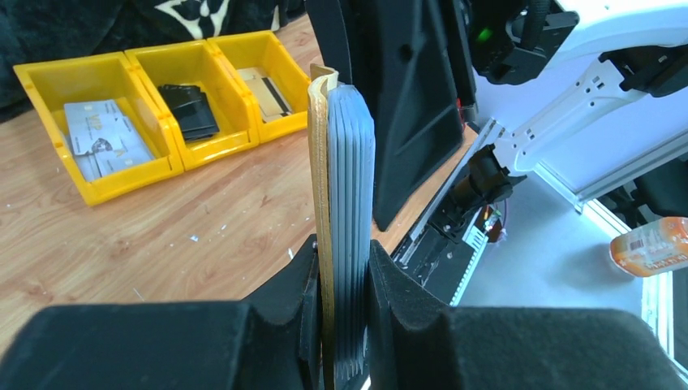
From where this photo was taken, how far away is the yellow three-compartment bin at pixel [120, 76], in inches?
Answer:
19.3 in
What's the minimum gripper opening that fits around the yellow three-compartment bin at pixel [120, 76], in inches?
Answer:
7.3 in
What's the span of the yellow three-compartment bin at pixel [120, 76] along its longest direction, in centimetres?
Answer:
36.2 cm
